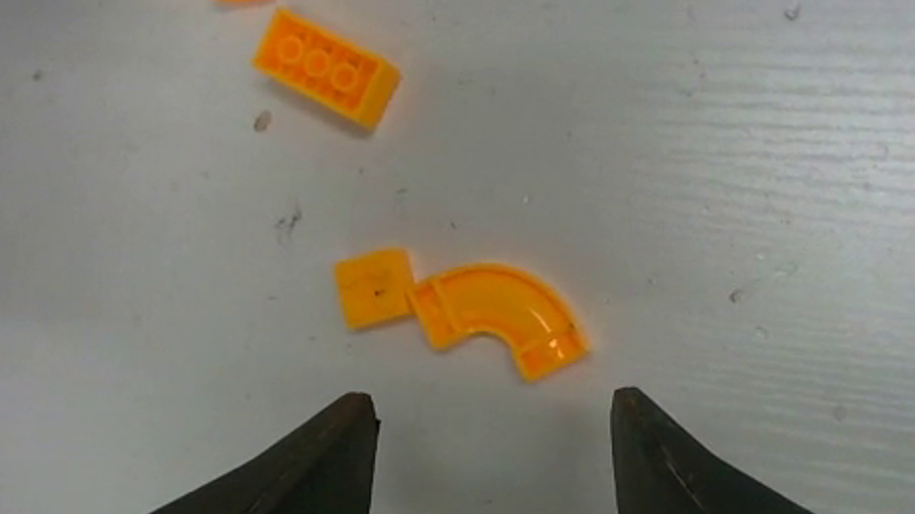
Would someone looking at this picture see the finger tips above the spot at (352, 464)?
yes
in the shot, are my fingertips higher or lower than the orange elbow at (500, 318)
lower
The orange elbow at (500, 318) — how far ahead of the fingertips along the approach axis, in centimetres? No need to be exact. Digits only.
3
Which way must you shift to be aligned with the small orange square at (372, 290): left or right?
left
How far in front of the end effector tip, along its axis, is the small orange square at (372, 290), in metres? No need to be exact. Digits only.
0.04
